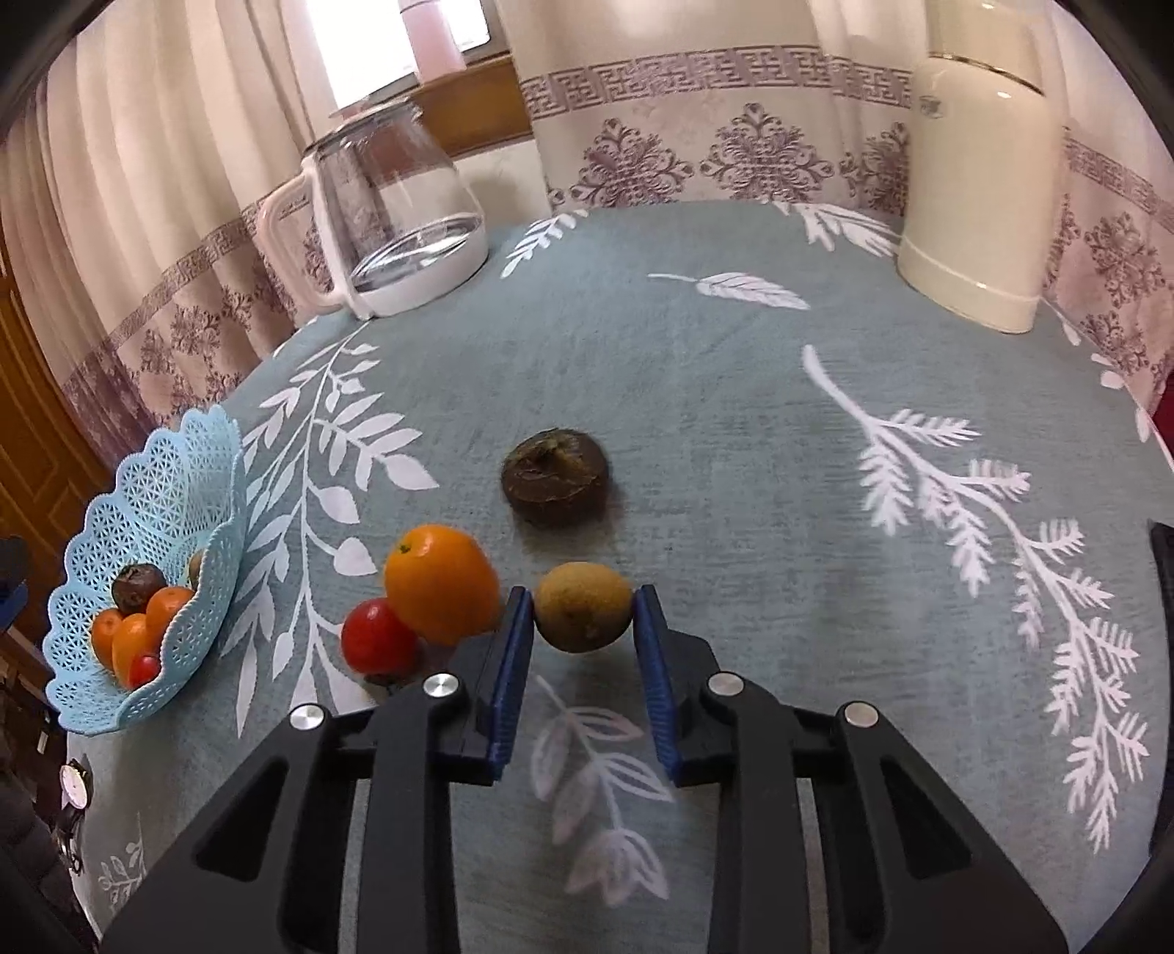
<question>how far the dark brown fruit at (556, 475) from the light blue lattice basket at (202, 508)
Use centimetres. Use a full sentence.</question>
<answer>The straight-line distance between the dark brown fruit at (556, 475) and the light blue lattice basket at (202, 508) is 25.0 cm.</answer>
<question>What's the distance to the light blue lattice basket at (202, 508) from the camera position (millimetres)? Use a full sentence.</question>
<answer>From the viewpoint of this photo, the light blue lattice basket at (202, 508) is 219 mm away.</answer>
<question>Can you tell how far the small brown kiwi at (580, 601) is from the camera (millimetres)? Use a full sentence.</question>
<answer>The small brown kiwi at (580, 601) is at a depth of 111 mm.</answer>
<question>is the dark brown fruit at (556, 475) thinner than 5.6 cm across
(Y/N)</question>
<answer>Y</answer>
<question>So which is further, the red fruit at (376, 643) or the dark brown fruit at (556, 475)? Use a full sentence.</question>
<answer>Between the dark brown fruit at (556, 475) and the red fruit at (376, 643), the one that lies farther from the camera is the dark brown fruit.</answer>
